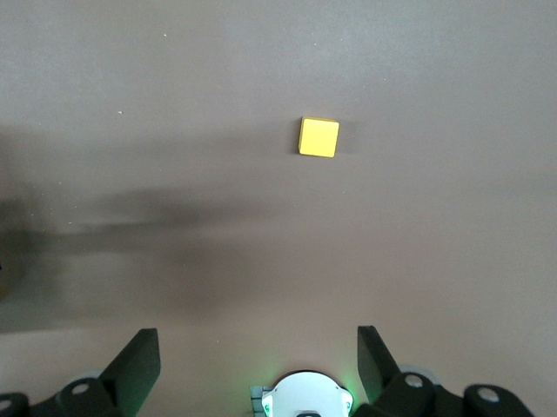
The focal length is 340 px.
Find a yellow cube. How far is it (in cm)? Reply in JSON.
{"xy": [318, 132], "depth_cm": 47.1}
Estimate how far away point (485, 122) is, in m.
0.505
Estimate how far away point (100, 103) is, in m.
0.503
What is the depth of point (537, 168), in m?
0.528
